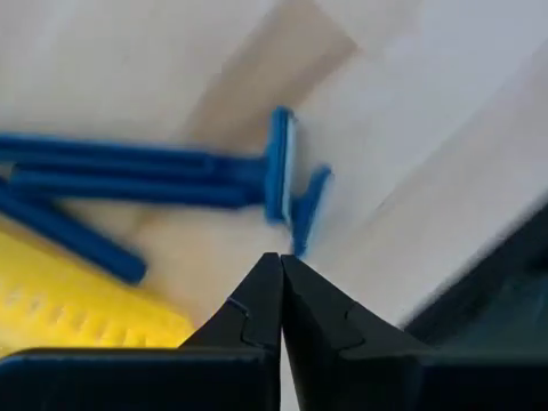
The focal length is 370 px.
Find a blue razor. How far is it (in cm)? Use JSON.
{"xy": [117, 170], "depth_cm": 13.9}
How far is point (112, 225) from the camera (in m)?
0.153
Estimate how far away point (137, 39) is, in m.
0.128
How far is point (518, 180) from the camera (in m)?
0.153
